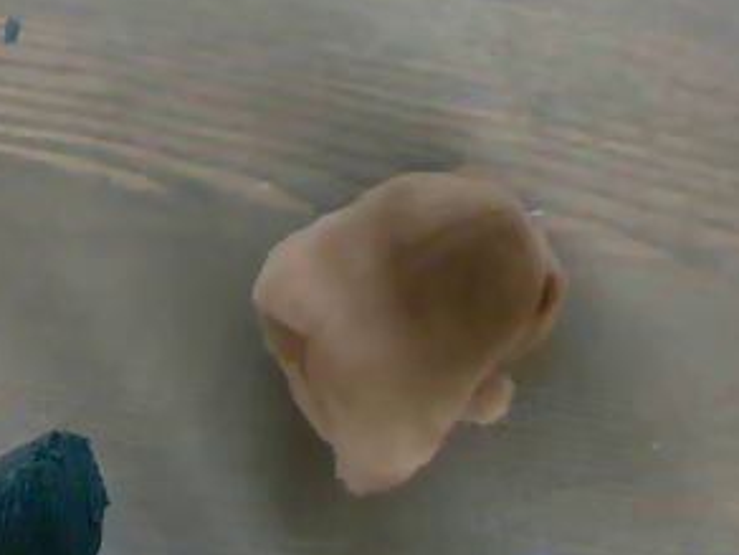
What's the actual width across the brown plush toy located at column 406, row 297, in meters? 0.099 m.
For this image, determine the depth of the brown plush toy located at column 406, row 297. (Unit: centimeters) 25.4 cm.
